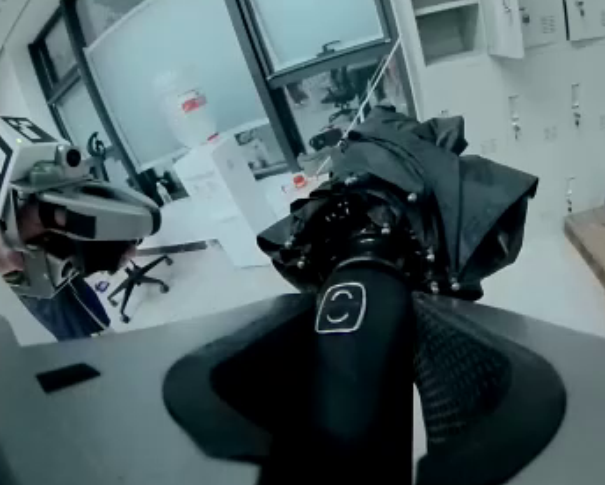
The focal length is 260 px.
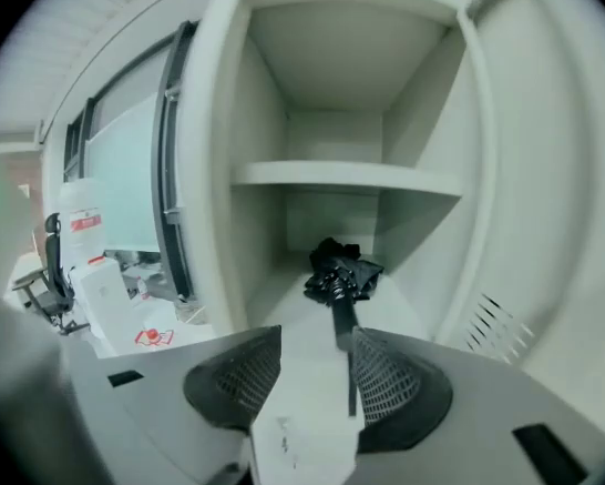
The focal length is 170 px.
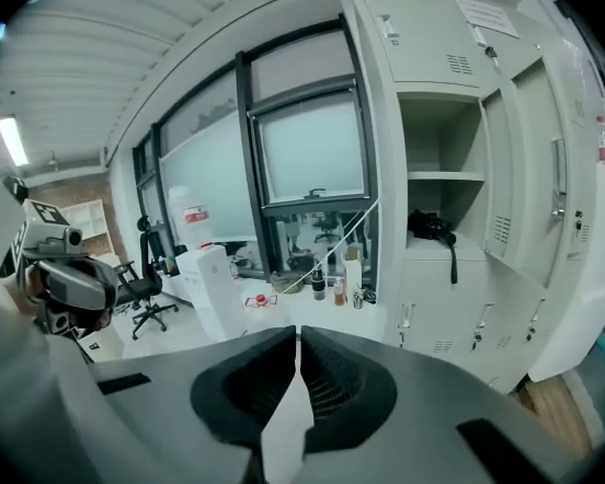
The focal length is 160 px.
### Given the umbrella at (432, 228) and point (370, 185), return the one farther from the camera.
point (370, 185)

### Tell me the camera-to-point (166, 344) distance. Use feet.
around 3.9 feet

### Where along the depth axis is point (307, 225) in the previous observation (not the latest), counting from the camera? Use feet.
around 1.8 feet

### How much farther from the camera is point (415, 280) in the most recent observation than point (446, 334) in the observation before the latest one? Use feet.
1.0 feet

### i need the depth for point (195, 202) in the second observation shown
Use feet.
around 0.5 feet

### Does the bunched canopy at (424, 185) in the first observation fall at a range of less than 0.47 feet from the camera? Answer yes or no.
yes

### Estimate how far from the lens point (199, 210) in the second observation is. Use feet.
around 0.5 feet

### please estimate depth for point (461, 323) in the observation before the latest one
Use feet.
around 0.4 feet

